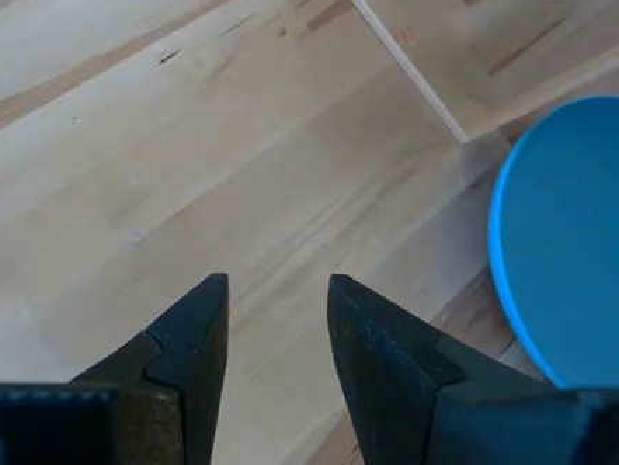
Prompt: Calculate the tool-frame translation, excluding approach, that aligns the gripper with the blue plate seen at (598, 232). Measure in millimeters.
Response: 220 mm right, 54 mm down

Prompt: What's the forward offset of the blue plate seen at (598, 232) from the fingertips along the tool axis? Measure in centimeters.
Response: 17.5 cm

